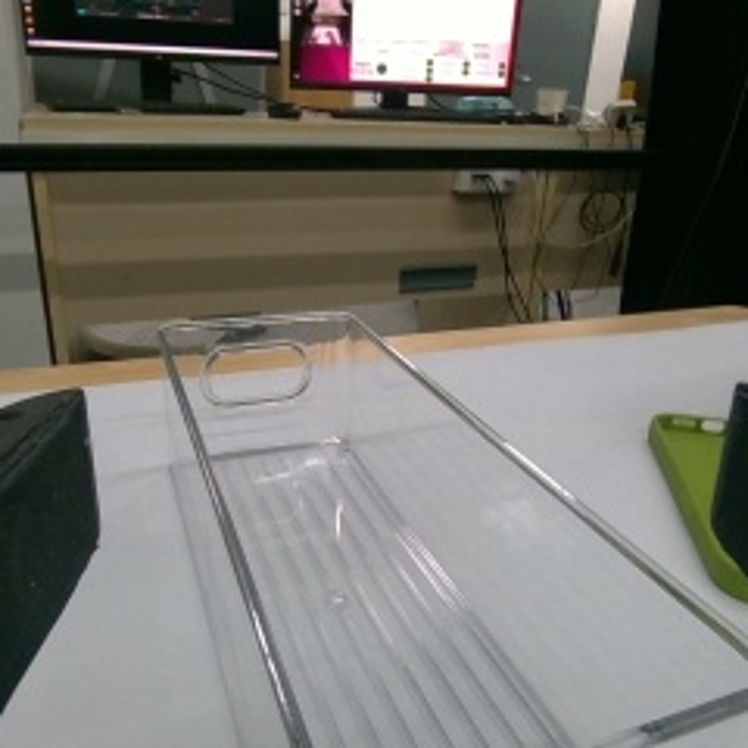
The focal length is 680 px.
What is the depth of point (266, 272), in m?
1.557
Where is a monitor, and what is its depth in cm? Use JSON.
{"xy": [394, 48], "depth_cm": 177.9}
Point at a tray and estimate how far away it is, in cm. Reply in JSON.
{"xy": [441, 615], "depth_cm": 25.1}
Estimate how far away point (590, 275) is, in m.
1.797
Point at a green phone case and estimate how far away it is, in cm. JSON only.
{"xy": [684, 434], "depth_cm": 38.9}
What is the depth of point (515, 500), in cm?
22.0
